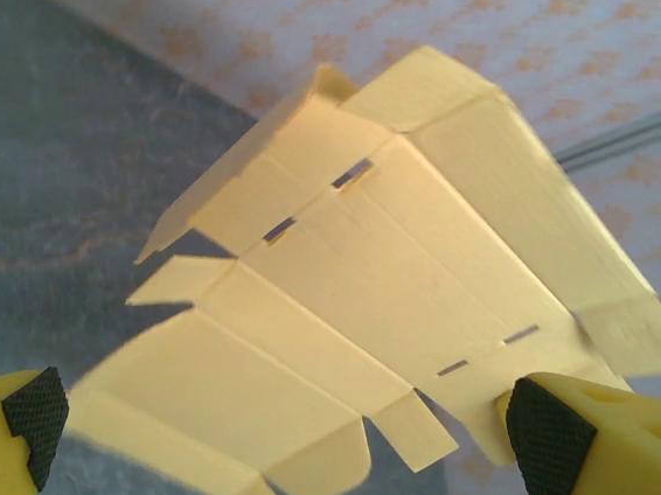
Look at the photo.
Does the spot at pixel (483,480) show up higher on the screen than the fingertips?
No.

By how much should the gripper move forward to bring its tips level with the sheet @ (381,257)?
~12.9 centimetres.

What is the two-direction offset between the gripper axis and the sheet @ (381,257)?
Right by 4.6 centimetres; down by 4.3 centimetres.

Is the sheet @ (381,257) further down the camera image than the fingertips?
No.

